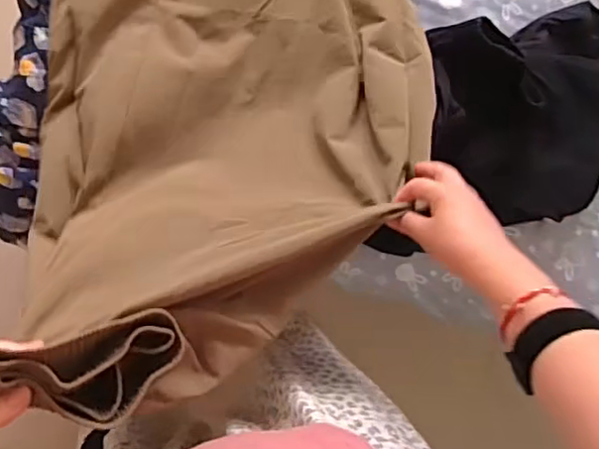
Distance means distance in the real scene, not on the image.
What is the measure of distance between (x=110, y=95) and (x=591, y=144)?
0.633 metres

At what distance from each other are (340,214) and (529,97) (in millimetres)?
328

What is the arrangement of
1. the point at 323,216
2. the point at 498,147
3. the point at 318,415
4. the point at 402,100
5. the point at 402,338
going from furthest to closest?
1. the point at 402,338
2. the point at 498,147
3. the point at 402,100
4. the point at 323,216
5. the point at 318,415

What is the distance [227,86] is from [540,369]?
0.439 m

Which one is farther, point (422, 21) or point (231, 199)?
point (422, 21)

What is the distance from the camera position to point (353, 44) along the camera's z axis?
0.731 meters

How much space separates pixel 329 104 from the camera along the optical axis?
2.362 feet

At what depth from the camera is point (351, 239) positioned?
0.598 meters

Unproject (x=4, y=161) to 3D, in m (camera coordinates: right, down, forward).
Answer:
(-0.383, -0.082, 0.746)

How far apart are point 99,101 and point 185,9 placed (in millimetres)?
160

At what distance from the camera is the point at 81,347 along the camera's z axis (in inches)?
16.79

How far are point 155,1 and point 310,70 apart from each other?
209 millimetres

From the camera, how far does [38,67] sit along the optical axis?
71.0 cm

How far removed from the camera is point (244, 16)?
731mm

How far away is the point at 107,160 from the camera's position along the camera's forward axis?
0.669 meters

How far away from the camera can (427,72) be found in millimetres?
731

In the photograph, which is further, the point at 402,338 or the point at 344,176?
the point at 402,338

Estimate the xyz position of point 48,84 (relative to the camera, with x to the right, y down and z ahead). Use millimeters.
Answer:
(-308, -171, 702)

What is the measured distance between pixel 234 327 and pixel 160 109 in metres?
0.279

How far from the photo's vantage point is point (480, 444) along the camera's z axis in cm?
142.1

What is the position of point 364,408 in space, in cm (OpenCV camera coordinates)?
(5.4, 16.7, 61.5)

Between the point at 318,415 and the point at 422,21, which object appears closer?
the point at 318,415

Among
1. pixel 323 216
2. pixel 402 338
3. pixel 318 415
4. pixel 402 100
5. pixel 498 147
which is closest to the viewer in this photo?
pixel 318 415
